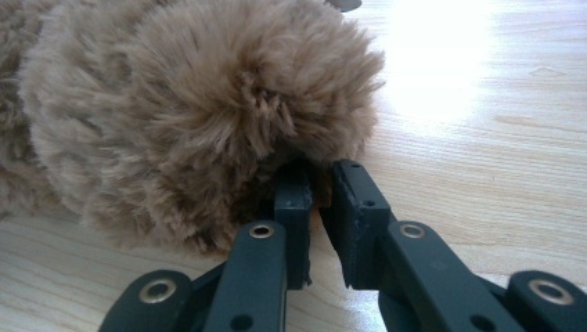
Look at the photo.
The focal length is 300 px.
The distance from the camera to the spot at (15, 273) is 15.3 cm.
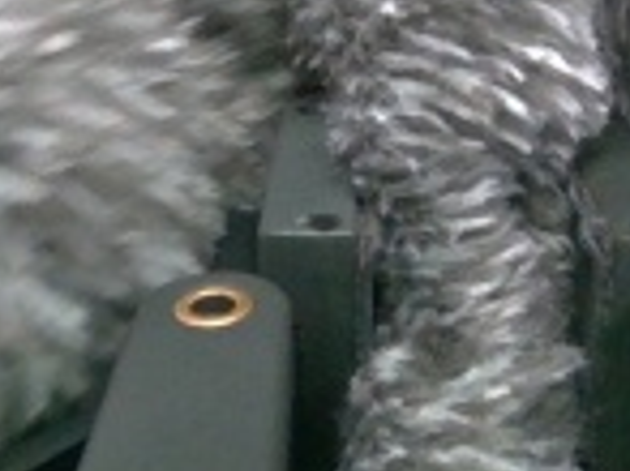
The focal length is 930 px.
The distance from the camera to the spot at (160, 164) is 9.5 cm.
